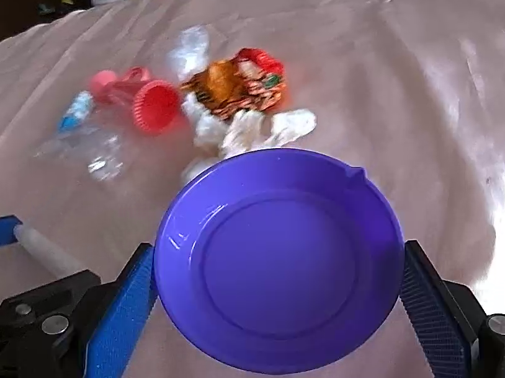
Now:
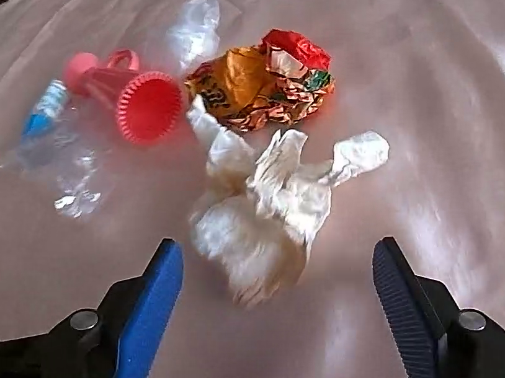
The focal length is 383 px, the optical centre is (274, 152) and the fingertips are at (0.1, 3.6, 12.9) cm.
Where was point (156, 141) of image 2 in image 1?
[163, 128]
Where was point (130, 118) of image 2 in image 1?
[143, 112]
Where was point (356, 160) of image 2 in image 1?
[290, 126]
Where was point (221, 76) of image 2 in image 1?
[206, 81]
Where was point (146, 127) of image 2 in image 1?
[155, 119]
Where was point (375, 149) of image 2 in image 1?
[304, 118]
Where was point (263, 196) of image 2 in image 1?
[231, 153]
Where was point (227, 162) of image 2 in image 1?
[209, 136]
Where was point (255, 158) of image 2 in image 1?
[227, 131]
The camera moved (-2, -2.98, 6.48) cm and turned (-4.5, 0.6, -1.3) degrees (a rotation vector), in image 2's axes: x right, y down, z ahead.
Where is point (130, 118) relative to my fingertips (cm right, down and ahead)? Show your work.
Same point in image 1: (143, 112)
Lens distortion: small
Without the rotation = (143, 112) rotated by (4.5, -0.6, 1.3) degrees = (138, 78)
Shift in y = 78 − 118 = -40 px
Pixels from centre = 78 − 152 = -74 px
Depth = (focal length × move down − pixels from centre × move ahead) / shift = (383 × (-2.98) − (-74) × 6.48) / (-40) = (-1141.34 − (-479.52)) / (-40) = -661.82 / (-40) = 16.5 cm
Right of the camera ≈ -6.5 cm
Down from the camera ≈ -1.6 cm
Offset = (right, down, depth) − fingertips = (-6.5, -1.6, 16.5) − (0.1, 3.6, 12.9) = (-6.6, -5.2, 3.6) cm
If I closed now, would that point be between the fingertips? no
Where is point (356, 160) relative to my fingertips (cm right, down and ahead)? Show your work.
Same point in image 1: (290, 126)
Lens distortion: small
Without the rotation = (290, 126) rotated by (4.5, -0.6, 1.3) degrees = (287, 96)
Shift in x = 287 − 356 = -69 px
Pixels from centre = 287 − 274 = 13 px
Depth = (focal length × move right − pixels from centre × move ahead) / shift = (383 × (-2) − 13 × 6.48) / (-69) = (-766 − 84.24) / (-69) = -850.24 / (-69) = 12.3 cm
Right of the camera = (x − centre x) × depth / focal length = (356 − 274) × 12.3 / 383 = 2.6 cm
Down from the camera = (y − centre y) × depth / focal length = (160 − 152) × 12.3 / 383 = 0.3 cm
Offset = (right, down, depth) − fingertips = (2.6, 0.3, 12.3) − (0.1, 3.6, 12.9) = (2.5, -3.3, -0.6) cm
If I closed now, would that point be between the fingertips? no
